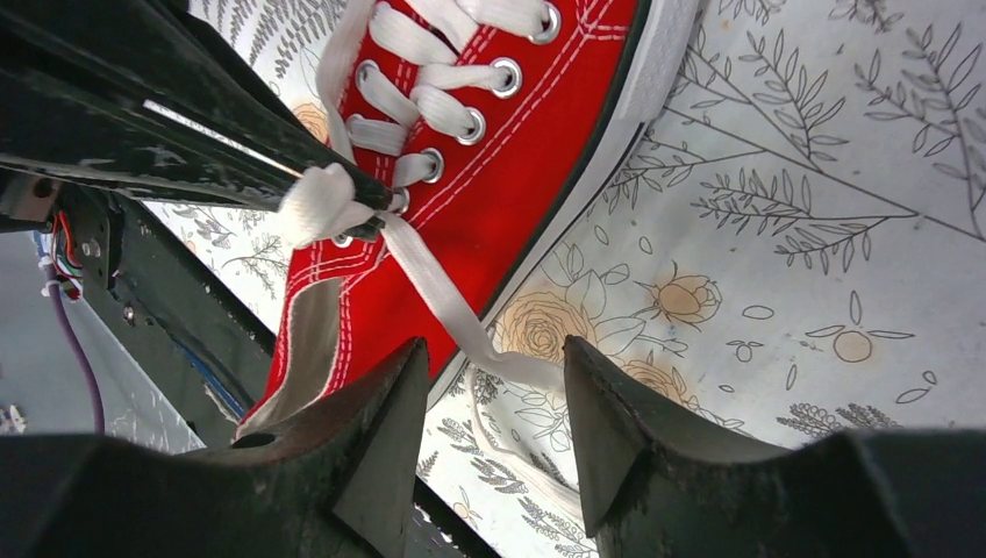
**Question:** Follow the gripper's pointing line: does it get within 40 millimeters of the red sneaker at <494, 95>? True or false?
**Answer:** False.

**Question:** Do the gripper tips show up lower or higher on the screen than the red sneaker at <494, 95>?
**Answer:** Lower.

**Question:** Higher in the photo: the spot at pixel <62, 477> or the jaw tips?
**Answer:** The jaw tips.

